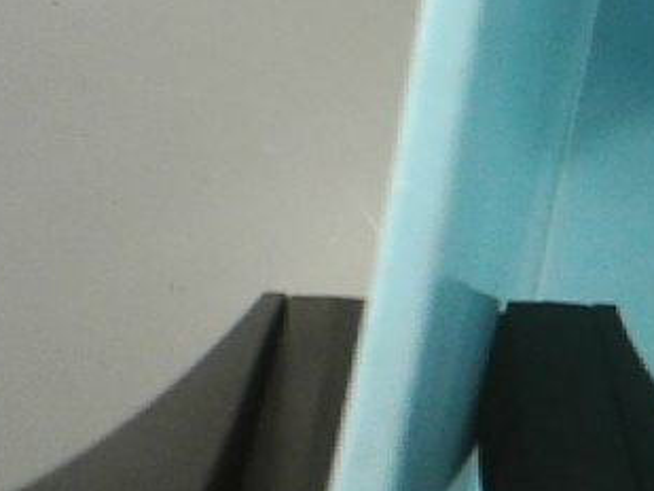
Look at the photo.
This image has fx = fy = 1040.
- pixel (485, 358) / pixel (485, 176) distance (centimetres): 2.7
- more distant: pixel (352, 407) or pixel (485, 358): pixel (485, 358)
- 3D dist pixel (352, 407) to pixel (519, 307) (centimetres): 3.5
- depth reading for pixel (606, 365) (centimetres): 9.9
- pixel (449, 159) z-depth (centimetres): 9.0
- distance from camera to pixel (519, 307) (centimetres): 11.0
